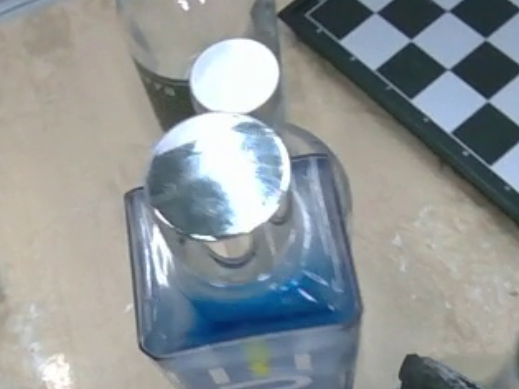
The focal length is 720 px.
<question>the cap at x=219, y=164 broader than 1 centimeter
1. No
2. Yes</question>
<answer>2</answer>
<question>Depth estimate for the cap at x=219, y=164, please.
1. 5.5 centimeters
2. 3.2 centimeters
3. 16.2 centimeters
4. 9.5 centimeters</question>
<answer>3</answer>
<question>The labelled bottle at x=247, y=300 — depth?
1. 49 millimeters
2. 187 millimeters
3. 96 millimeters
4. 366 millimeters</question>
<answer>2</answer>
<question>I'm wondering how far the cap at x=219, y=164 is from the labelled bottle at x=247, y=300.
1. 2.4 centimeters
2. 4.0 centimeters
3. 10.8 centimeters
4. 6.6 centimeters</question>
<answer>2</answer>
